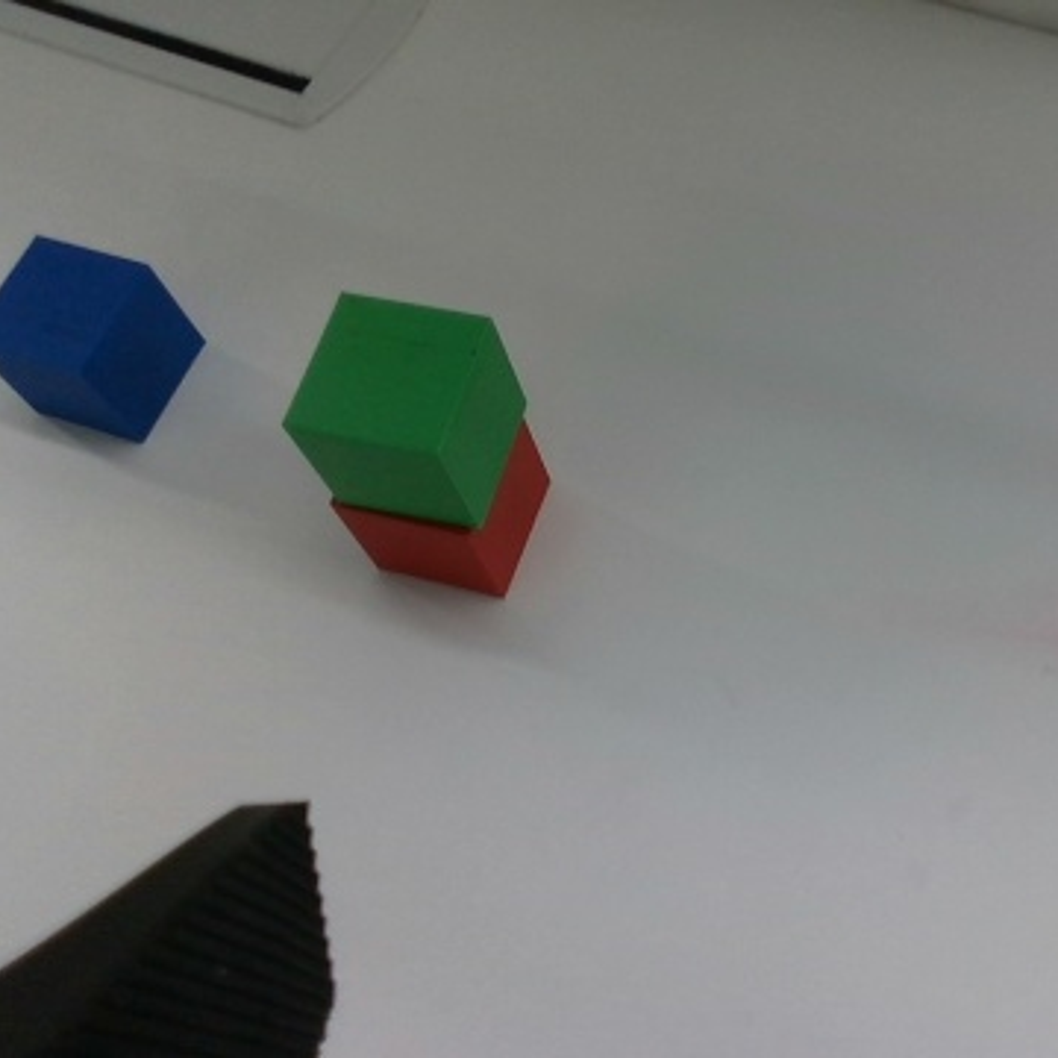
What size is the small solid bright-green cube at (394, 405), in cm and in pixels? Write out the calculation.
Actual size: about 6.9 cm
Edges: (300, 387), (516, 430)
Size in the image = sqrt((516 - 300)^2 + (430 - 387)^2) = 220 px
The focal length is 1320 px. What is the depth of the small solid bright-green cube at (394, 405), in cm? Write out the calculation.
Depth = focal length * actual size / size in the image = 1320 * 6.9 / 220 = 41.4 cm
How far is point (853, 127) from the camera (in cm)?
56.1
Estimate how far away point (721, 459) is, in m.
0.490
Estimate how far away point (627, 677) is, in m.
0.452
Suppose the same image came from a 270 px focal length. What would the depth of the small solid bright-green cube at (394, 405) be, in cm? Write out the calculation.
Depth = focal length * actual size / size in the image = 270 * 6.9 / 220 = 8.5 cm
